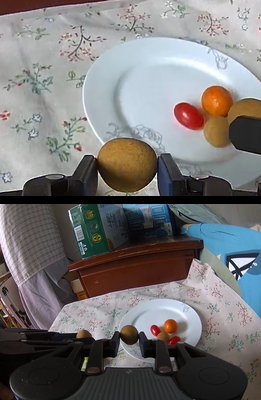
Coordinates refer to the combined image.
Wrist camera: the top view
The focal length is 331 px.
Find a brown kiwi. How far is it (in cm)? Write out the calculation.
Pixel: (127, 164)
Opposite edges: (126, 138), (126, 192)
Size in pixels = 192 - 138 = 54 px
Actual size ≈ 2.5 cm
Distance from the camera = focal length × actual size / size in pixels = 331 × 2.5 / 54 = 15.3 cm
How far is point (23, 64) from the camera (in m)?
0.346
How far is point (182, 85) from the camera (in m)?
0.358
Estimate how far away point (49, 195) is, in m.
0.091
